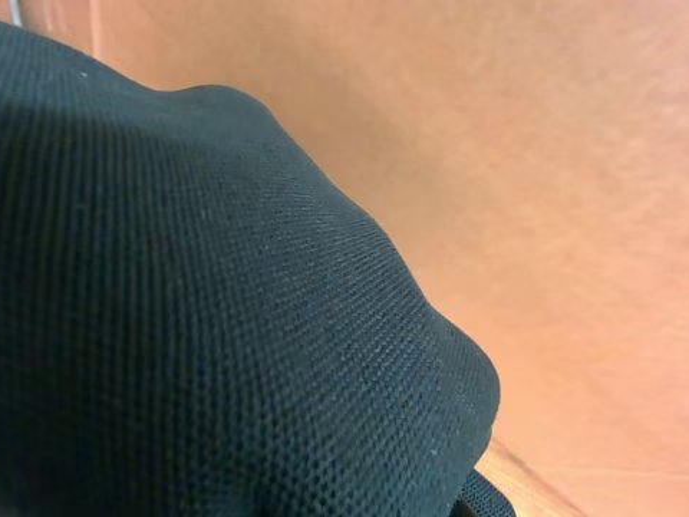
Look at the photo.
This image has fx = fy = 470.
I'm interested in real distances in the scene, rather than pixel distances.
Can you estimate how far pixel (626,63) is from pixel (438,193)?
A straight line from pixel (438,193) to pixel (626,63) would be 5.8 inches long.
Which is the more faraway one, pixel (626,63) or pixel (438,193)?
Between pixel (626,63) and pixel (438,193), the object deeper in the scene is pixel (438,193).
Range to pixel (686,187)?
Looking through the camera, pixel (686,187) is about 9.8 inches away.
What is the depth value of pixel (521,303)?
Pixel (521,303) sits 15.1 inches from the camera.
